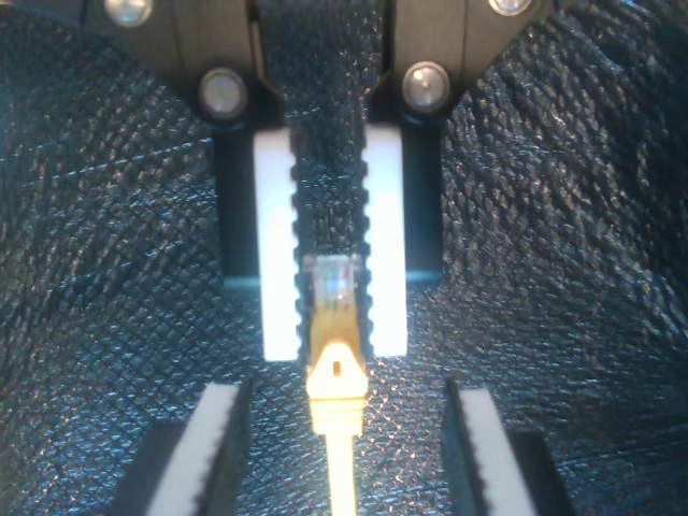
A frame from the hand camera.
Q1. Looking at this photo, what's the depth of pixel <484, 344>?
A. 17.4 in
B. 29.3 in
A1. A. 17.4 in

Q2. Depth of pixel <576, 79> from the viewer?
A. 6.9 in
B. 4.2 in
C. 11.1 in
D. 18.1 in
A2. D. 18.1 in

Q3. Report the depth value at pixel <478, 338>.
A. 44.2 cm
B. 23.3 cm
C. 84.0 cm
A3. A. 44.2 cm

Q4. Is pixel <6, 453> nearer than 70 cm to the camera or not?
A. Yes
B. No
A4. A. Yes

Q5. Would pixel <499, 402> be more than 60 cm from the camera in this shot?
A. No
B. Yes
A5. A. No

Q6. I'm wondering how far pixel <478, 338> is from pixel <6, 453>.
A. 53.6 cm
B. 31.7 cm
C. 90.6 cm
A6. B. 31.7 cm

